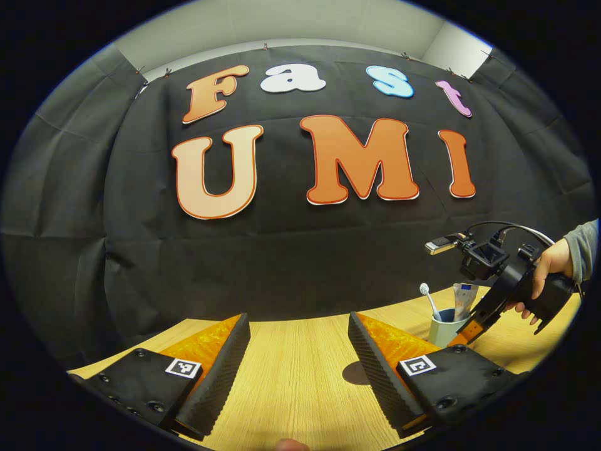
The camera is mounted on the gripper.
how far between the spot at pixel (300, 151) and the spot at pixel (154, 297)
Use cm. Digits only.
76.6
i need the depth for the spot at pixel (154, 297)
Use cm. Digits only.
53.4
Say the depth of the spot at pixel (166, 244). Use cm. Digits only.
58.1
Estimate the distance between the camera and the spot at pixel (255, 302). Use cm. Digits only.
58.1
